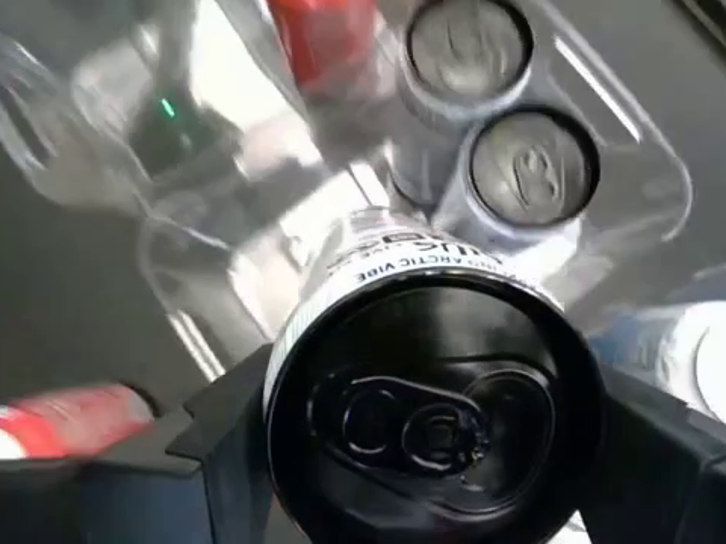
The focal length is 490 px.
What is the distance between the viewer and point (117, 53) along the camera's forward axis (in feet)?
1.269

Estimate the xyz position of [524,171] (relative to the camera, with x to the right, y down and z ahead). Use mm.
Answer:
(67, -42, 203)

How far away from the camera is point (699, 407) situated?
21.8cm

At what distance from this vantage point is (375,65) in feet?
1.237

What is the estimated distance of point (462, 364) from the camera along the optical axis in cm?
8.2

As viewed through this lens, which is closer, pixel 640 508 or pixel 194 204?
pixel 640 508

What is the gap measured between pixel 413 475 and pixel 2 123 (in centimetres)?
44.2

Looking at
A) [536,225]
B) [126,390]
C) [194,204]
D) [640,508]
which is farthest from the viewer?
[194,204]

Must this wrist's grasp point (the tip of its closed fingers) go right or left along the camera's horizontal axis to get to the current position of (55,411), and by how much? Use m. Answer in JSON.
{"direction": "left", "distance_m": 0.175}

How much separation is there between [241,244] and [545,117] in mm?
231

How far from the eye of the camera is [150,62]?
0.384 m

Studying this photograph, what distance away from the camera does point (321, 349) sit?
0.081 meters

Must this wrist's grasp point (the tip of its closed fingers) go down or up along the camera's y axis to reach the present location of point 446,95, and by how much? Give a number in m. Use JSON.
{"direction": "up", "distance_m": 0.093}

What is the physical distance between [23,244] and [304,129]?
22.7 centimetres

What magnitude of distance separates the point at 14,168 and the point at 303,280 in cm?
24.0

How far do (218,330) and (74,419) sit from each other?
110 millimetres

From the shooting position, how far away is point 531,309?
82mm

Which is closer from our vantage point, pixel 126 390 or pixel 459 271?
pixel 459 271

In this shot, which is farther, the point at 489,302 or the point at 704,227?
the point at 704,227

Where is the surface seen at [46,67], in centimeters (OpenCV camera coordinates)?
(-24.9, -16.1, 38.8)

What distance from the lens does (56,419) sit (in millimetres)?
252

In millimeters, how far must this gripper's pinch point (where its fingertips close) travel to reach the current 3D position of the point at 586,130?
150

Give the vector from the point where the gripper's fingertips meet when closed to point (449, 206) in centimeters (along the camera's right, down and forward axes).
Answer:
(2.9, -5.1, 12.5)

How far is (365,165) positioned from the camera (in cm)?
36.5

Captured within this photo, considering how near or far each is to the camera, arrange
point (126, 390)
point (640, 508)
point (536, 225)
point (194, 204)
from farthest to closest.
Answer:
point (194, 204) → point (126, 390) → point (536, 225) → point (640, 508)

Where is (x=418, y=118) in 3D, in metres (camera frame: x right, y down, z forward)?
(0.024, -0.068, 0.217)

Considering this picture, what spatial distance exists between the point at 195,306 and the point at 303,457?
29.5cm
